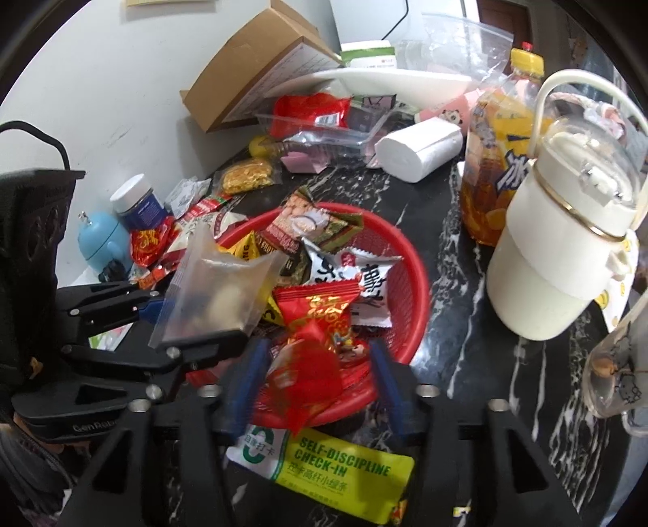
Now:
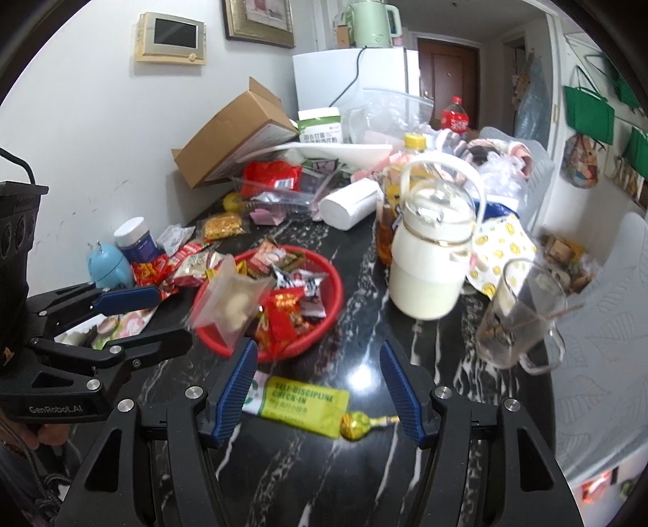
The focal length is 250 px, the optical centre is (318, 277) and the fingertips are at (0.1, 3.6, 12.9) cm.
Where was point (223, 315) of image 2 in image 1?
[205, 321]
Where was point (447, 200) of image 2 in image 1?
[609, 159]
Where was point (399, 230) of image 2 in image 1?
[527, 194]
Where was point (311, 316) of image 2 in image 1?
[367, 326]
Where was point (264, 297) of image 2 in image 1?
[285, 299]
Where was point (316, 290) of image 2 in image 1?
[380, 286]
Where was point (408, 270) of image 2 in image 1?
[540, 267]
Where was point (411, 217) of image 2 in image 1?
[562, 178]
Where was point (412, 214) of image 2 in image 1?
[570, 172]
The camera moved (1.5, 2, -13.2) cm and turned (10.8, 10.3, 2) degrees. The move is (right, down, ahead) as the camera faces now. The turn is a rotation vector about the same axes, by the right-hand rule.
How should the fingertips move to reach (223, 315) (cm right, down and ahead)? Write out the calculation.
In image 1: (205, 321)
Lens distortion: small
Without the rotation = (205, 321) rotated by (-10.8, -10.3, -2) degrees = (139, 386)
Parallax in x = 139 - 223 = -84 px
Pixels from centre = 139 - 318 = -179 px
Depth = (focal length * move right - pixels from centre * move ahead) / parallax = (250 * 1.5 - (-179) * (-13.2)) / (-84) = (375 - 2362.8) / (-84) = -1987.8 / (-84) = 23.7 cm
Right of the camera ~ -9.5 cm
Down from the camera ~ 3.8 cm
Offset = (right, down, depth) - fingertips = (-9.5, 3.8, 23.7) - (0.1, 3.6, 12.9) = (-9.6, 0.2, 10.8) cm
Between the fingers? no
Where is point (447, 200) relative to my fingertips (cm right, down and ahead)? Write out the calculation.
In image 1: (609, 159)
Lens distortion: too large to triangulate
Depth by eye ~ 21.6 cm
Right of the camera ~ 12.7 cm
Down from the camera ~ -7.6 cm
Offset = (right, down, depth) - fingertips = (12.7, -7.6, 21.6) - (0.1, 3.6, 12.9) = (12.6, -11.2, 8.7) cm
Between the fingers? no
